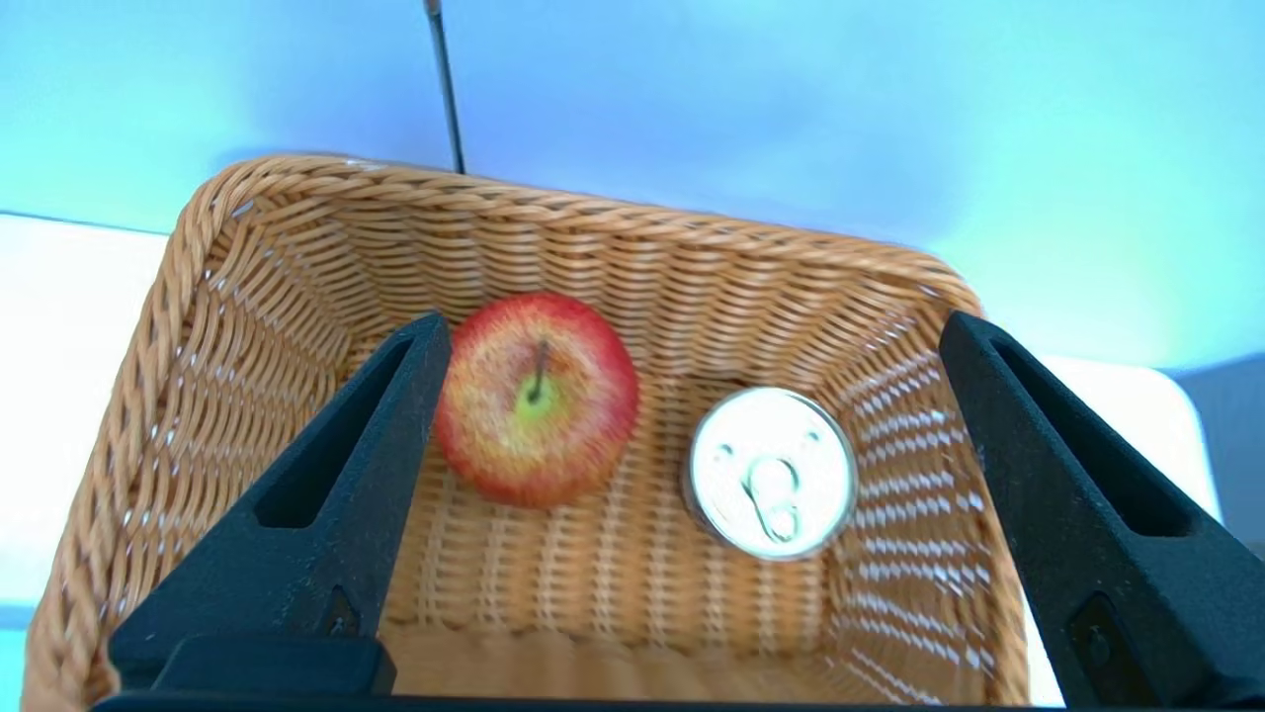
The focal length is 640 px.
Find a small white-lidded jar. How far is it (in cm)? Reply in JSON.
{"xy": [771, 463], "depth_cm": 25.5}
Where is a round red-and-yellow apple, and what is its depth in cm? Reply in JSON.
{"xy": [538, 399], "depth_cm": 21.5}
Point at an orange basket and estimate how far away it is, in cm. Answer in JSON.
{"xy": [581, 599], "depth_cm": 26.8}
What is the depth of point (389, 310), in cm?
27.6
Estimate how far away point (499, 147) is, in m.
0.222
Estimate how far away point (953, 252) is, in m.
0.268
